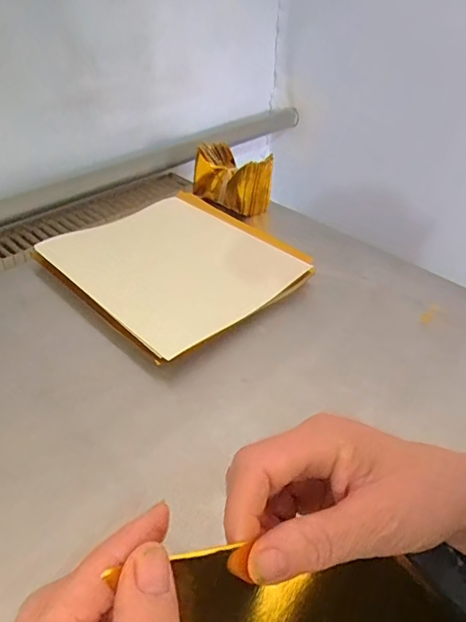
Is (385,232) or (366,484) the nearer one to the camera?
(366,484)

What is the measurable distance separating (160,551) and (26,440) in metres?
0.27

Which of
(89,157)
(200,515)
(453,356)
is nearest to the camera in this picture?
(200,515)

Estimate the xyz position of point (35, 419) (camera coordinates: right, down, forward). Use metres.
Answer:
(-0.169, 0.092, 0.402)

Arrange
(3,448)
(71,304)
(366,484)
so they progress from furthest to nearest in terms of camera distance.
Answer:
(71,304)
(3,448)
(366,484)

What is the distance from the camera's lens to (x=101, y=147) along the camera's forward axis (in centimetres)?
67.8

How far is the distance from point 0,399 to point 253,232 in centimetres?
33.5

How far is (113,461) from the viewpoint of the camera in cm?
37.2

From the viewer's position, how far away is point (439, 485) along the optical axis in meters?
0.22

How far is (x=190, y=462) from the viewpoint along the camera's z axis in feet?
1.22

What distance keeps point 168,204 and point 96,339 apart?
0.780 feet

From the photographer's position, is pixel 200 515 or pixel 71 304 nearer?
pixel 200 515

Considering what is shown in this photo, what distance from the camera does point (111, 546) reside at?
0.16 m

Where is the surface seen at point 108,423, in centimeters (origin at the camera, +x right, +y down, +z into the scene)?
(-10.5, 9.5, 39.9)

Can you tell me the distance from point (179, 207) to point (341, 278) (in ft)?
0.78

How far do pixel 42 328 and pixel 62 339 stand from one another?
3.6cm

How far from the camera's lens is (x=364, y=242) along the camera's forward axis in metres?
0.64

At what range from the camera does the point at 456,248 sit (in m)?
0.92

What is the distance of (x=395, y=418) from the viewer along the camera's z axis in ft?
1.38

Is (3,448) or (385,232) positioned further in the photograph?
(385,232)

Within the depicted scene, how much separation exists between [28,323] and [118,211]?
241 mm

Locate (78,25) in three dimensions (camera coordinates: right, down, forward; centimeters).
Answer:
(-19.6, -36.0, 59.5)

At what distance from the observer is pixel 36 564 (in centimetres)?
31.2
